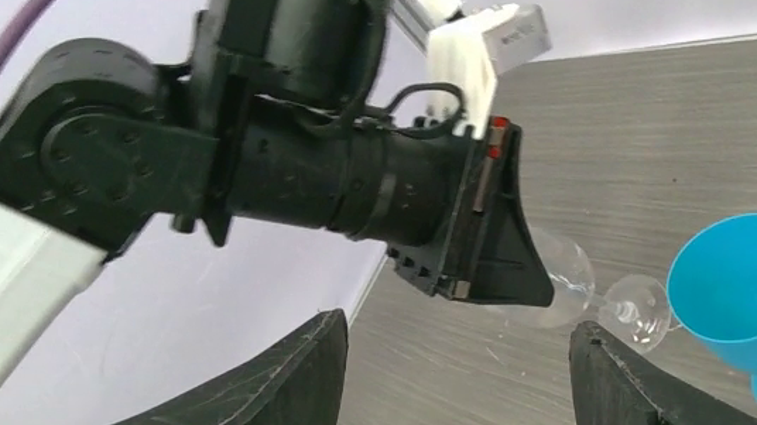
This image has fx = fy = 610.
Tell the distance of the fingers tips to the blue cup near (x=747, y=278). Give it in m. 0.304m, roughly.
